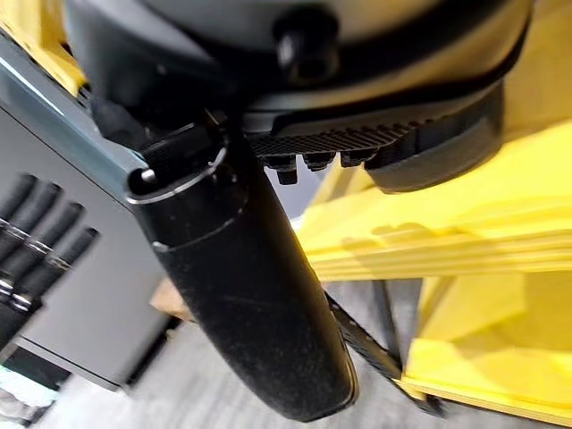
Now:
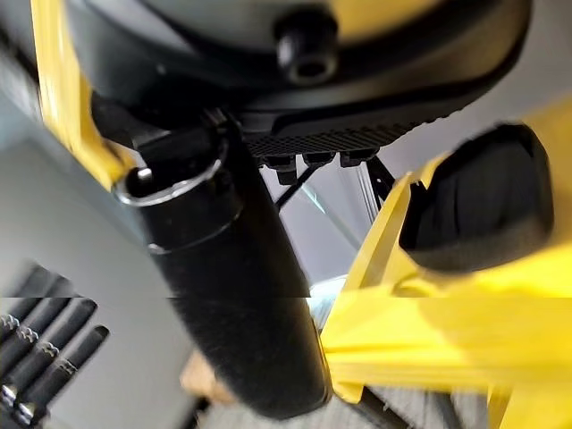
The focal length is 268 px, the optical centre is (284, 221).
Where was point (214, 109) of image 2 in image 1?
on the gripper
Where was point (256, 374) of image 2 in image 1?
on the gripper
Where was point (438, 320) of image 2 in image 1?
[384, 225]
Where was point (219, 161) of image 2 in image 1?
on the gripper
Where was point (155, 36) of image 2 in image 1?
on the gripper
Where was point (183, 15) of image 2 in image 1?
on the gripper
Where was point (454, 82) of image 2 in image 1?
on the gripper
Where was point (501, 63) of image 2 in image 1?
on the gripper
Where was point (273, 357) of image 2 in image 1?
on the gripper
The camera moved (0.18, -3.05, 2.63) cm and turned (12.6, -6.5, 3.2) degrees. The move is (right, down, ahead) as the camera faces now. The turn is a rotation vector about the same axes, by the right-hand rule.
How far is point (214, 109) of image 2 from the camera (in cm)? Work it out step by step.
In image 1: it moves with the camera, so can't triangulate
Depth by eye ≈ 5.5 cm
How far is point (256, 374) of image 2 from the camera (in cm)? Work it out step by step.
In image 1: it moves with the camera, so can't triangulate
Depth by eye ≈ 6.7 cm
